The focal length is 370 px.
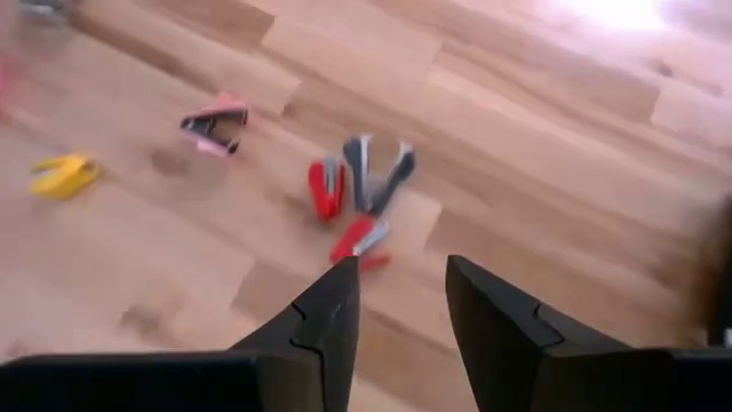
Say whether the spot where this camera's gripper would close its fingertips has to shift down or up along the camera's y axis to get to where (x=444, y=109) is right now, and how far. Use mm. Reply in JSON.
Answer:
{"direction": "up", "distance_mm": 96}

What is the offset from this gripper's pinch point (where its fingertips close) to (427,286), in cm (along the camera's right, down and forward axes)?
(2.9, 3.7, 15.1)

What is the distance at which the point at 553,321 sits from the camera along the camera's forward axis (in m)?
0.07

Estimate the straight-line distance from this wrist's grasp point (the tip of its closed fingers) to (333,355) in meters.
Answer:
0.04

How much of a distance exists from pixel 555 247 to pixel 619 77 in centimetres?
15.2

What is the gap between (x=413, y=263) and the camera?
26.3cm

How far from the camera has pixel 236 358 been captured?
1.40 inches

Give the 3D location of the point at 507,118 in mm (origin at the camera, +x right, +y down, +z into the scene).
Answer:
(106, -70, 288)

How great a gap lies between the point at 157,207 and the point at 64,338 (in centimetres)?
10.7

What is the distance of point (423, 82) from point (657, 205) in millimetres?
196

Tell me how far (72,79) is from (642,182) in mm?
461

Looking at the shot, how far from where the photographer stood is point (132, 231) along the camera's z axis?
0.897ft

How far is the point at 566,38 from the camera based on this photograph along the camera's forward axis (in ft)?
1.00

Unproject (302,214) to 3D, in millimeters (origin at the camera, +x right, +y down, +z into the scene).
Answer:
(-51, 5, 273)

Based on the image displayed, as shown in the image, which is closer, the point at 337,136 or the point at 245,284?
the point at 245,284

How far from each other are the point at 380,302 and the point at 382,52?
0.20 m

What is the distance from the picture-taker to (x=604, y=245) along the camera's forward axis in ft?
0.86

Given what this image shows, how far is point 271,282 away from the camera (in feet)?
0.86

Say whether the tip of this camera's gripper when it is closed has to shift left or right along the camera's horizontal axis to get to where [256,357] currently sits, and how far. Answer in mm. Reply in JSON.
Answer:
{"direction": "left", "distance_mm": 22}

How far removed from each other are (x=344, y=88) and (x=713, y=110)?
0.945 feet

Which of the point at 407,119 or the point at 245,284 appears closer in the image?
the point at 245,284

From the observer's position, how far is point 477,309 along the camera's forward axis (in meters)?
0.08

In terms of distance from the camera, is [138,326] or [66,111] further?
[66,111]

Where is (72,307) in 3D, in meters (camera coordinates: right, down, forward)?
(-0.213, 0.071, 0.261)

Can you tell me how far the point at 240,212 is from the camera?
275 mm
